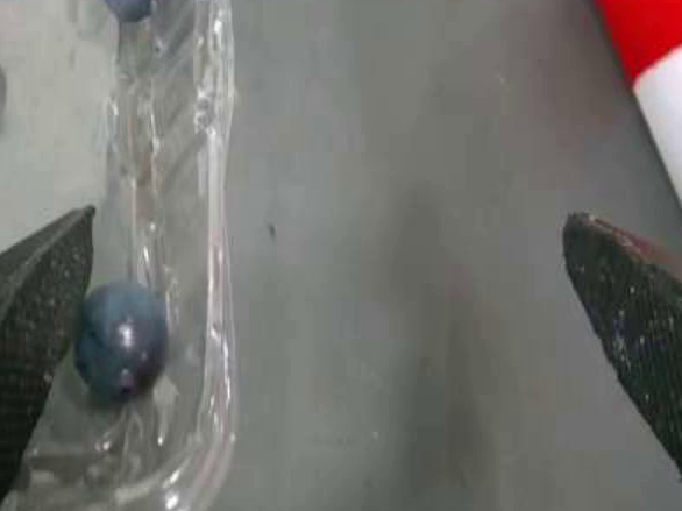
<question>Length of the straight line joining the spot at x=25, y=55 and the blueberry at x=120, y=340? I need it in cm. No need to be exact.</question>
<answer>8 cm</answer>
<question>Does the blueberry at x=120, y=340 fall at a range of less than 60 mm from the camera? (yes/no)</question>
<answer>no</answer>
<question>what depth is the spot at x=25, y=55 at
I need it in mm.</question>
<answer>161 mm</answer>
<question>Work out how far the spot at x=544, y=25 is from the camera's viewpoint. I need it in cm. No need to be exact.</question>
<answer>24 cm</answer>
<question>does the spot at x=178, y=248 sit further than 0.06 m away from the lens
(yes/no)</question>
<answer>yes</answer>
